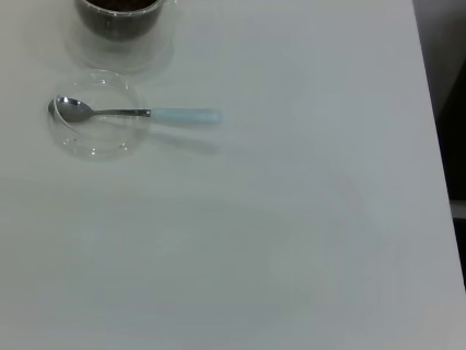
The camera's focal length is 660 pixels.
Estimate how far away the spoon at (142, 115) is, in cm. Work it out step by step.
Real size ≈ 14.7 cm
Edge pixels: (48, 107), (218, 122)
Size in pixels = √((218 - 48)² + (122 - 107)²) = 171 px
Distance = focal length × real size / size in pixels = 660 × 14.7 / 171 = 56.7 cm
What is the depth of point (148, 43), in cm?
62.5
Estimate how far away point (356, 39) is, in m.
0.66
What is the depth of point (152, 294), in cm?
49.4
